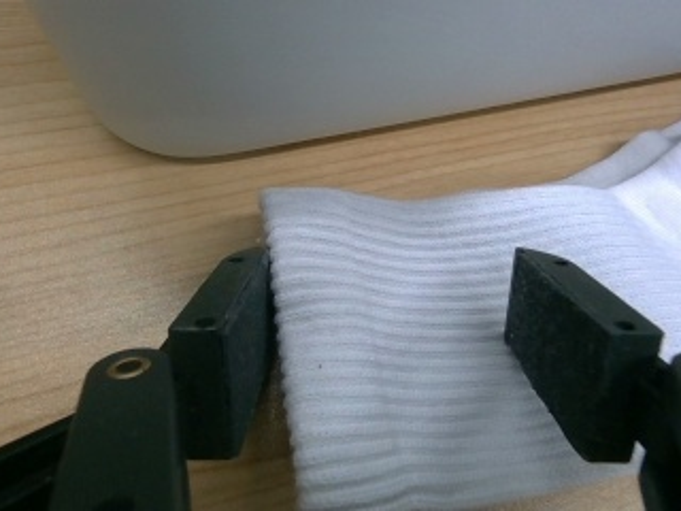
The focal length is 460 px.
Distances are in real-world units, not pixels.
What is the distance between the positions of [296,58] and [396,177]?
4.6cm

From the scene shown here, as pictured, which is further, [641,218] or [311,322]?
[641,218]

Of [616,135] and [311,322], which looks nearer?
[311,322]

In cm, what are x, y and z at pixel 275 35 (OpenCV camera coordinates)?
(-1.4, -4.7, 9.9)

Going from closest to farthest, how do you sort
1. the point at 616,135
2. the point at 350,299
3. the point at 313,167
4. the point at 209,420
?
the point at 209,420
the point at 350,299
the point at 313,167
the point at 616,135

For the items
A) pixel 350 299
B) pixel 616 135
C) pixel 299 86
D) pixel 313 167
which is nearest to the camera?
pixel 350 299

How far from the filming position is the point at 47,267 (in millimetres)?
110

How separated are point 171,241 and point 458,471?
8.5 centimetres

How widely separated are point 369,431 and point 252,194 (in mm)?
73

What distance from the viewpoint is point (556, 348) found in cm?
7.7

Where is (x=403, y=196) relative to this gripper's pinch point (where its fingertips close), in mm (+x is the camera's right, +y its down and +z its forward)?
(6, -23, 22)

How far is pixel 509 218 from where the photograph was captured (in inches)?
4.42

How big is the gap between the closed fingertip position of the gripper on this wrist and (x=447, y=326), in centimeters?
2.1

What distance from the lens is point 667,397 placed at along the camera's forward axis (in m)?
0.06

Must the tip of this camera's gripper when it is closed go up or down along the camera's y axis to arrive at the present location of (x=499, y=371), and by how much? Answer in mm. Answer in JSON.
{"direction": "down", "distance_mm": 17}

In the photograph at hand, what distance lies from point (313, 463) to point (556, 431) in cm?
4.8

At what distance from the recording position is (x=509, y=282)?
0.340 ft

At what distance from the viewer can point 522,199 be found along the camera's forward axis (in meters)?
0.12

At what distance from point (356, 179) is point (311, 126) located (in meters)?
0.02

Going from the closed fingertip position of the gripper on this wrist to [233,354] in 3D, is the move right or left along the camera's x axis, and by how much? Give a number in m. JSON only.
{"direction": "left", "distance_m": 0.028}

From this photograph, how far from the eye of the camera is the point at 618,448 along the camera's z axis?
2.69 inches

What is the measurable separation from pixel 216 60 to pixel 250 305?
0.06m

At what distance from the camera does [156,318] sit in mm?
108

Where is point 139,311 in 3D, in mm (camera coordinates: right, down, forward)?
(-47, 13, 108)

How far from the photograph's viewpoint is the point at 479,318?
0.323 ft

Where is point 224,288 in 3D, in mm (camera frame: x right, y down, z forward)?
(-19, 5, 76)

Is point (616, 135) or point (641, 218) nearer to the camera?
point (641, 218)
